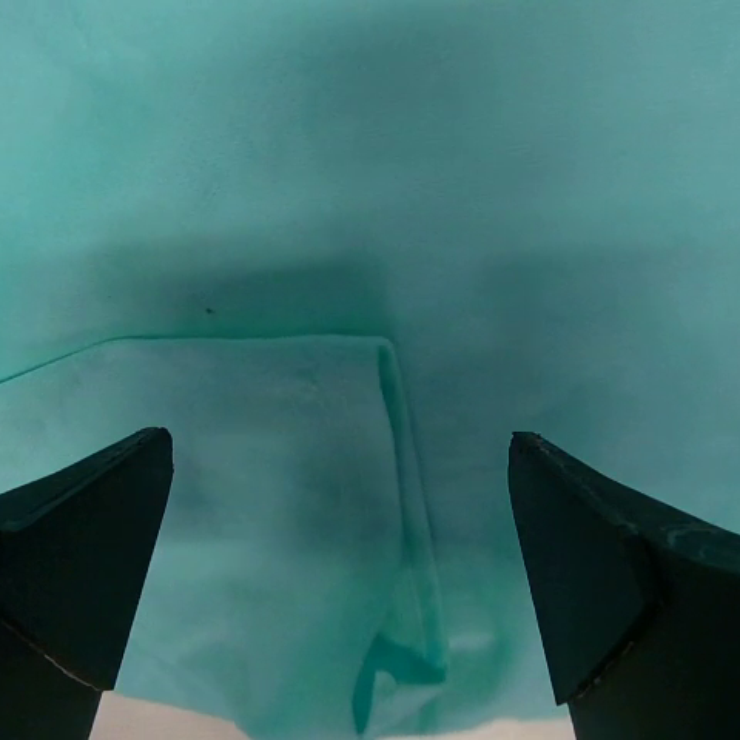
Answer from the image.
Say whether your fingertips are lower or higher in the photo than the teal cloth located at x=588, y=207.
lower
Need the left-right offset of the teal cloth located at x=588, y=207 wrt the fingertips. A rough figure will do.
right: 0.06 m
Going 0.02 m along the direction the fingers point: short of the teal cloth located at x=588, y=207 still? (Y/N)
Y
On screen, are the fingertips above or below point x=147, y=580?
above
